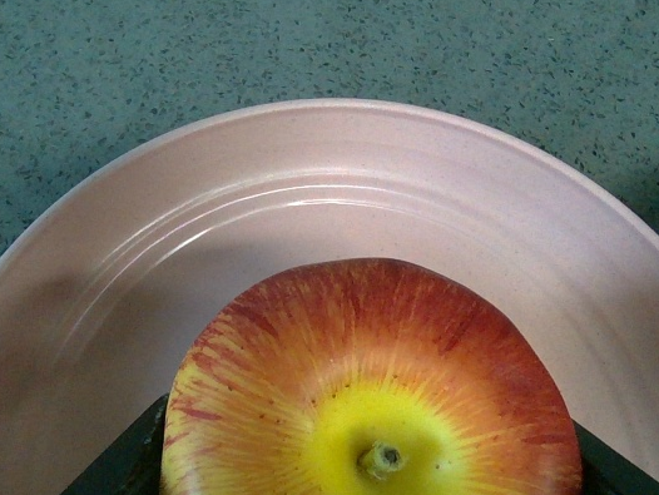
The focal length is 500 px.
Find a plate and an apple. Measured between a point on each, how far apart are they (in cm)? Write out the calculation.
Plate: at (145, 266), depth ~ 13.8 cm
Apple: at (370, 427), depth ~ 7.2 cm
Offset across the image ~ 5.8 cm
Depth offset = 13.8 - 7.2 = 6.6 cm
Total distance = sqrt(offset across the image**2 + depth offset**2) = sqrt(5.8**2 + 6.6**2) = 8.8 cm
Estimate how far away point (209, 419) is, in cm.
7.2
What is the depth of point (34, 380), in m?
0.123
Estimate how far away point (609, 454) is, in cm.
7.9
